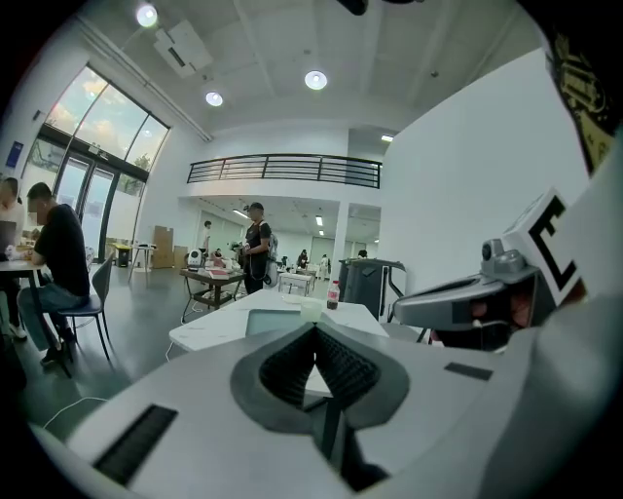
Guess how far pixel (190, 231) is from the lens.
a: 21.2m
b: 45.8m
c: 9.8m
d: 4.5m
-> d: 4.5m
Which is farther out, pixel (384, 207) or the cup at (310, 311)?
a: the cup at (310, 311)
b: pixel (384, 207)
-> b: pixel (384, 207)
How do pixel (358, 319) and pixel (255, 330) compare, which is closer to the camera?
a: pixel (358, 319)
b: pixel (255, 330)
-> b: pixel (255, 330)
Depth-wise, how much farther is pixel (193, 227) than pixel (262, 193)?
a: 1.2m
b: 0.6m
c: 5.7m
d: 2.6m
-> a: 1.2m
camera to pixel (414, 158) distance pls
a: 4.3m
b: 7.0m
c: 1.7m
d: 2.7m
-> c: 1.7m
